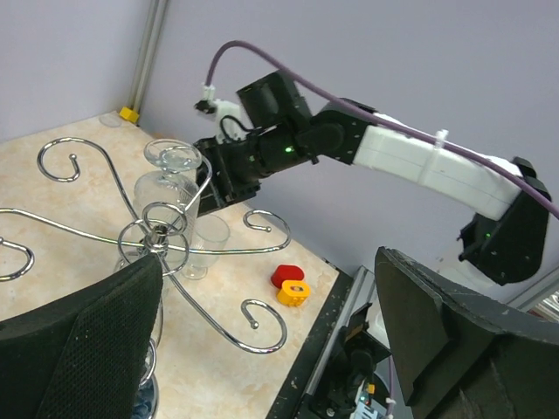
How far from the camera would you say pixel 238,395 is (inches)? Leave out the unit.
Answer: 23
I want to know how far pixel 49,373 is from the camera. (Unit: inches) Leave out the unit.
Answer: 3
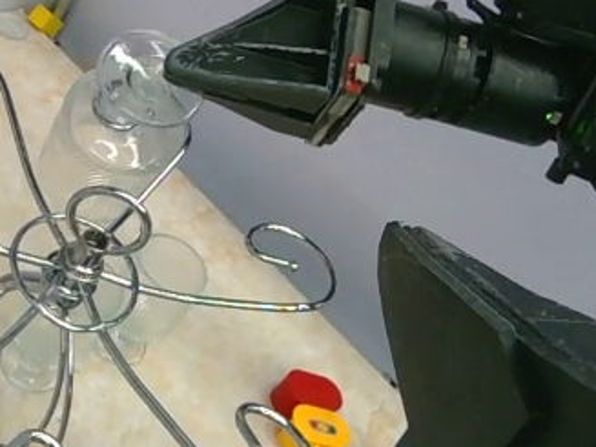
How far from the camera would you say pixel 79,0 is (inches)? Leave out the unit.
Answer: 41
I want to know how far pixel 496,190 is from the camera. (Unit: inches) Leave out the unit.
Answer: 34
